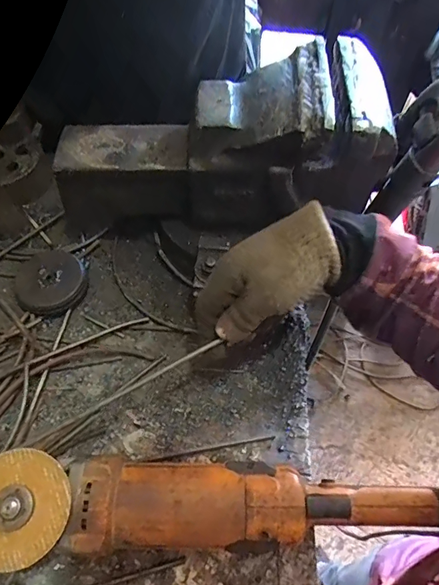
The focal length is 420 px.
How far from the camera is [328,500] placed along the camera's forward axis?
33.6 centimetres

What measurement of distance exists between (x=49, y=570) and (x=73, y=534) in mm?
84

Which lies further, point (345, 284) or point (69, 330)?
point (69, 330)

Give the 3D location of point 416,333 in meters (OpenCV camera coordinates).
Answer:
(0.159, 0.033, 0.336)

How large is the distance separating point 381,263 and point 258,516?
21.4cm

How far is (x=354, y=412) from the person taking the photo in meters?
1.301

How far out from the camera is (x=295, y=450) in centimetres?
40.2

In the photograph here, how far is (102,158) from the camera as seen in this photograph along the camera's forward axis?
0.415 metres

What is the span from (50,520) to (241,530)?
139mm

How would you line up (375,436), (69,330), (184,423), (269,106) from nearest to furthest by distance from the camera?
(269,106) → (184,423) → (69,330) → (375,436)

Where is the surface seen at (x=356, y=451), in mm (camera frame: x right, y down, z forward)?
(407, 473, 1240)

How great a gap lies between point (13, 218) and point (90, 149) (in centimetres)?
16.2

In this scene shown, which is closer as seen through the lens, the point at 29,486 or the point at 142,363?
the point at 29,486

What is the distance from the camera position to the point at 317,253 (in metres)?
0.316

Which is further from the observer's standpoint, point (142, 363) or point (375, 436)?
point (375, 436)

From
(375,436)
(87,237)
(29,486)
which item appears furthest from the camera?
(375,436)

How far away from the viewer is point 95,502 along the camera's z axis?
0.316m

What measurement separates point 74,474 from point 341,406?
1121mm

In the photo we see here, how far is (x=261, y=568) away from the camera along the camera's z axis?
355 millimetres

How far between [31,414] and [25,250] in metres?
0.204

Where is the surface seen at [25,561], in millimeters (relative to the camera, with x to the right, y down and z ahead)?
(-133, 185, 287)

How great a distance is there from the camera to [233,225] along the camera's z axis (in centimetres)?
44.8

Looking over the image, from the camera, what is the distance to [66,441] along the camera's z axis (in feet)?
1.327
